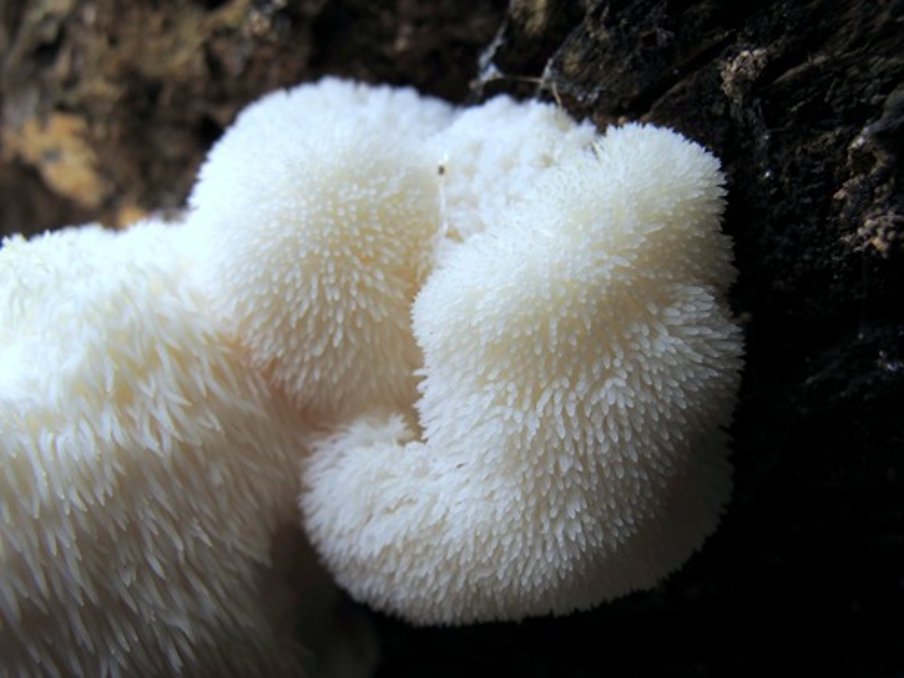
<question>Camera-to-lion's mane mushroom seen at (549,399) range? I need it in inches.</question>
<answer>6.7 in</answer>
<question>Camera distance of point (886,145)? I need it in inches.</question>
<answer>6.3 in</answer>
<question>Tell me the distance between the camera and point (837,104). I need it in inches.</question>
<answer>6.4 in</answer>
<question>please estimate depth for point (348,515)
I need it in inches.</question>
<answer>7.6 in</answer>
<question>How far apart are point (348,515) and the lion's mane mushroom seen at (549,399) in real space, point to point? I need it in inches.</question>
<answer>1.9 in</answer>
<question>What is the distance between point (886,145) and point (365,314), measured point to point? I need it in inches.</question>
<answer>3.7 in</answer>
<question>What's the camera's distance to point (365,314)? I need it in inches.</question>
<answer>7.4 in</answer>
